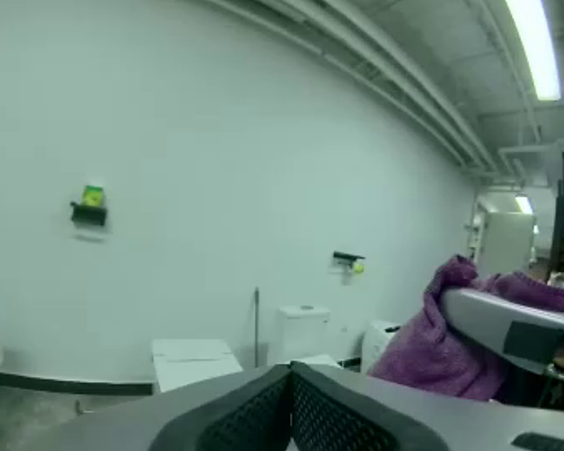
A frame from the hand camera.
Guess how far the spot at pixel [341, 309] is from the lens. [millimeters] The camera sees the spot at pixel [341, 309] at a depth of 2179 millimeters.
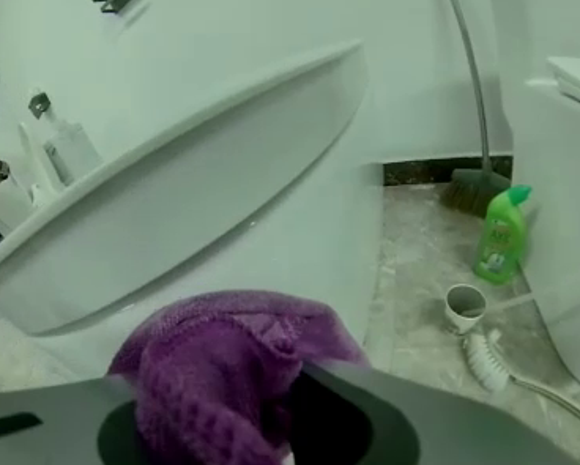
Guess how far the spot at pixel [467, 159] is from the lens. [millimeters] The camera sees the spot at pixel [467, 159] at a depth of 743 millimeters.
